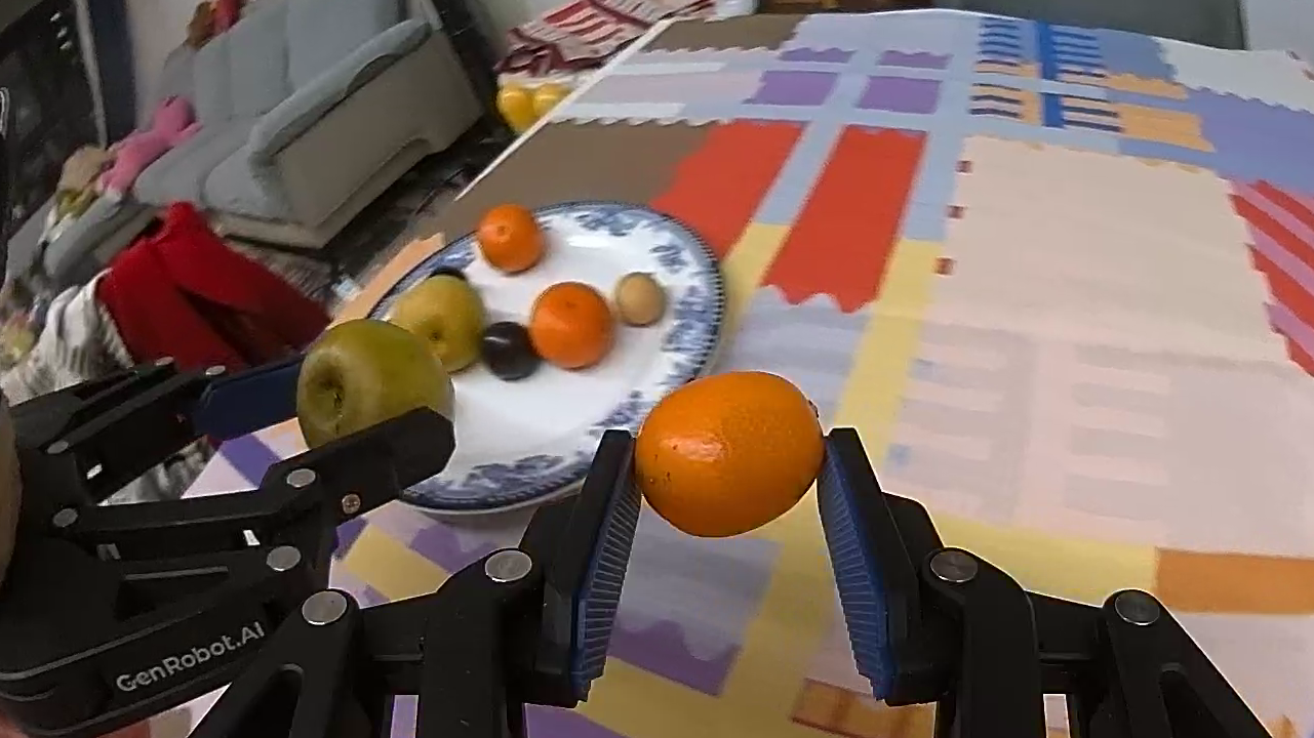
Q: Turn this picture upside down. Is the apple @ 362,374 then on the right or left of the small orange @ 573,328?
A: right
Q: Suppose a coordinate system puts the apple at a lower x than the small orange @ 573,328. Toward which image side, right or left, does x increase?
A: right
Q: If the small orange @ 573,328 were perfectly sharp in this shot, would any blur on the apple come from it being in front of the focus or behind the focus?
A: in front of the focus
